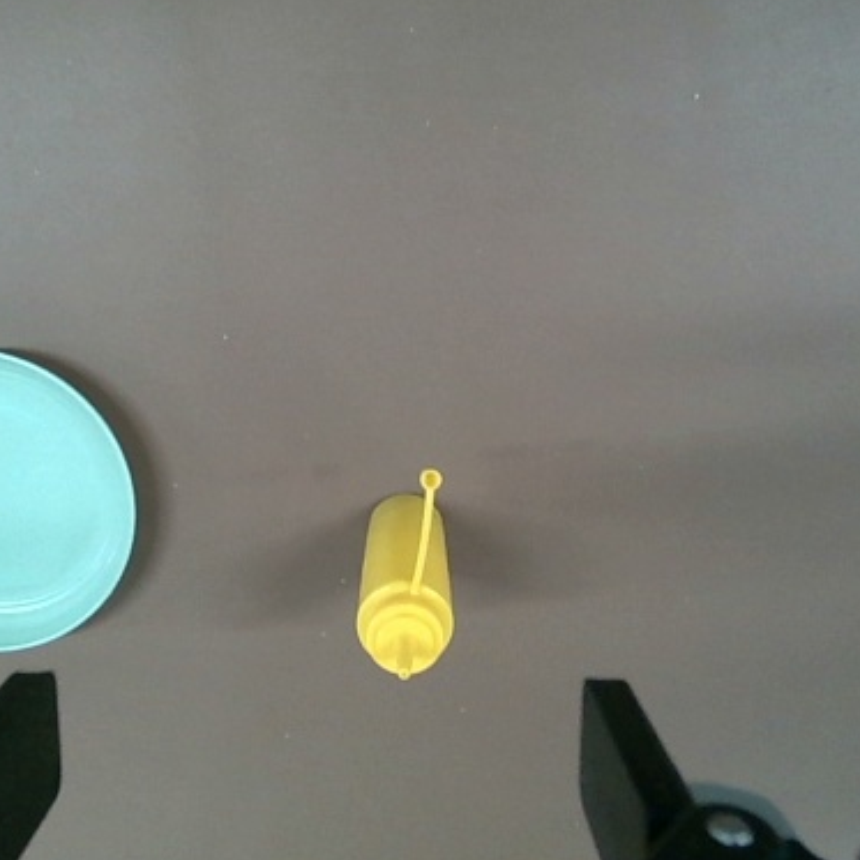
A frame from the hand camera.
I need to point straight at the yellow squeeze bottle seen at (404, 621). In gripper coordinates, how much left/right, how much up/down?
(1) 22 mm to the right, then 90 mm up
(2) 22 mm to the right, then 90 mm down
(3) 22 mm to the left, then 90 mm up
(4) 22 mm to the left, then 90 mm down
2
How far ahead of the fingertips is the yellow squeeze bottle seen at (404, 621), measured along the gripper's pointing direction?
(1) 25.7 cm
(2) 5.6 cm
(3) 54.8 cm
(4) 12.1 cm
1
